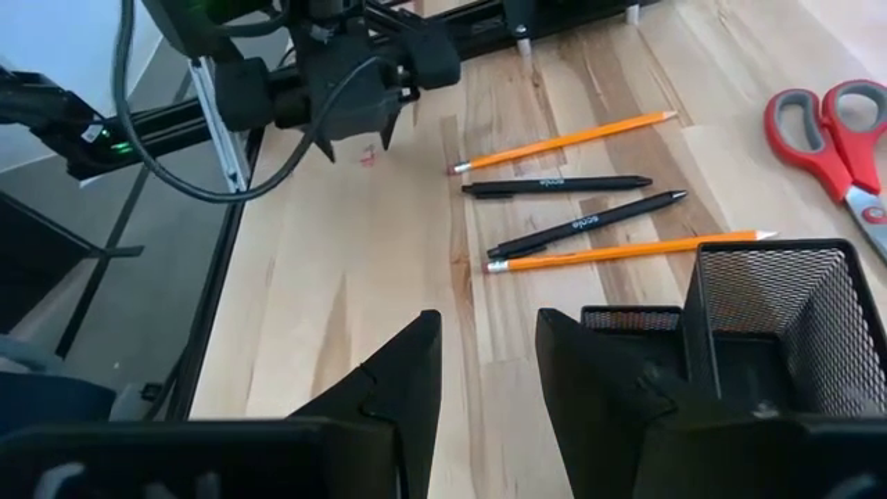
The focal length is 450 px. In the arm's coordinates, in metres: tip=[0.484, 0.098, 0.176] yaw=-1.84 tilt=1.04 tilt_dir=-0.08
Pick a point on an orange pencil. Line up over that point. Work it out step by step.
Orange pencil: at (652, 118)
Where the gripper would land: (572, 472)
Offset right in the picture ≈ 0.103 m
Offset up in the picture ≈ 0.250 m
Picture right, in the arm's axes = (cos(yaw), sin(yaw)) = (cos(-1.84), sin(-1.84)) = (-0.266, -0.964)
Picture up, in the arm's axes = (-sin(yaw), cos(yaw)) = (0.964, -0.266)
Move = offset right × picture right + offset up × picture up = 0.103 × (-0.266, -0.964) + 0.250 × (0.964, -0.266) = (0.214, -0.166) m
Goal = tip + move = (0.484, 0.098) + (0.214, -0.166) = (0.698, -0.068) m
Distance to move = √(0.214² + (-0.166)²) = 0.271 m
Lined up before moving (within 0.02 m)? 0.271 ≥ 0.02, so no
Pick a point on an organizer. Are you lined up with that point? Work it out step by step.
Organizer: at (771, 340)
Where the gripper would land: (572, 472)
Offset right in the picture ≈ 0.118 m
Offset up in the picture ≈ 0.060 m
Picture right, in the arm's axes = (cos(yaw), sin(yaw)) = (cos(-1.84), sin(-1.84)) = (-0.266, -0.964)
Picture up, in the arm's axes = (-sin(yaw), cos(yaw)) = (0.964, -0.266)
Move = offset right × picture right + offset up × picture up = 0.118 × (-0.266, -0.964) + 0.060 × (0.964, -0.266) = (0.026, -0.130) m
Goal = tip + move = (0.484, 0.098) + (0.026, -0.130) = (0.510, -0.032) m
Distance to move = √(0.026² + (-0.130)²) = 0.133 m
Lined up (within 0.02 m)? 0.133 ≥ 0.02, so no
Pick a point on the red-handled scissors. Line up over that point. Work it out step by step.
Red-handled scissors: at (839, 157)
Where the gripper would land: (572, 472)
Offset right in the picture ≈ 0.200 m
Offset up in the picture ≈ 0.174 m
Picture right, in the arm's axes = (cos(yaw), sin(yaw)) = (cos(-1.84), sin(-1.84)) = (-0.266, -0.964)
Picture up, in the arm's axes = (-sin(yaw), cos(yaw)) = (0.964, -0.266)
Move = offset right × picture right + offset up × picture up = 0.200 × (-0.266, -0.964) + 0.174 × (0.964, -0.266) = (0.115, -0.239) m
Goal = tip + move = (0.484, 0.098) + (0.115, -0.239) = (0.599, -0.141) m
Distance to move = √(0.115² + (-0.239)²) = 0.265 m
Lined up before moving (within 0.02 m)? 0.265 ≥ 0.02, so no
